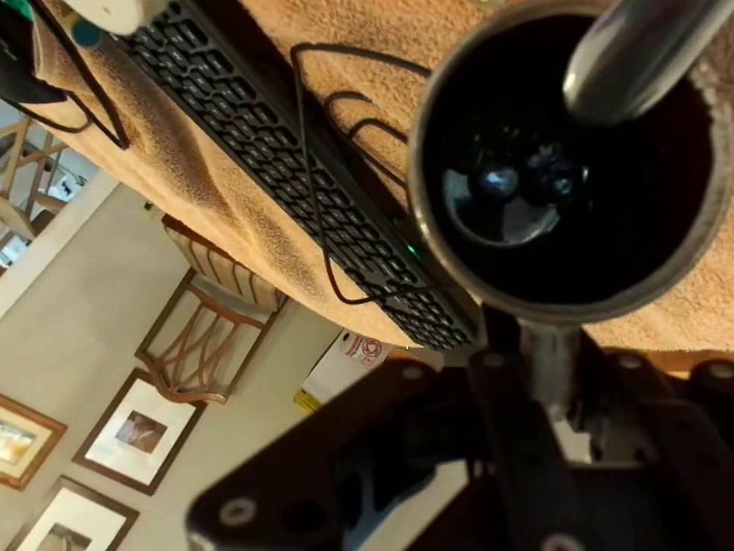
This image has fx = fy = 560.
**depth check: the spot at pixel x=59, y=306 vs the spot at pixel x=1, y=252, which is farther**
spot at pixel x=1, y=252

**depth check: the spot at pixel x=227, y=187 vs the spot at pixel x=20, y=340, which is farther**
spot at pixel x=20, y=340

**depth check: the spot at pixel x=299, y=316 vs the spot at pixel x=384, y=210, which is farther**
spot at pixel x=299, y=316

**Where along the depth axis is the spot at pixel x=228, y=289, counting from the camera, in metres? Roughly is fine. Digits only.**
2.3

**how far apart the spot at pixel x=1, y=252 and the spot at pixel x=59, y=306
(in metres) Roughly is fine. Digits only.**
1.1

